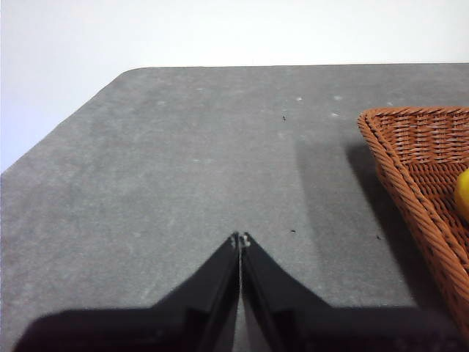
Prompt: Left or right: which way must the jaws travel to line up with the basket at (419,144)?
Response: Right

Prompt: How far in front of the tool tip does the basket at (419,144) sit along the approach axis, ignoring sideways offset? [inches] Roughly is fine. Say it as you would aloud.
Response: Nine inches

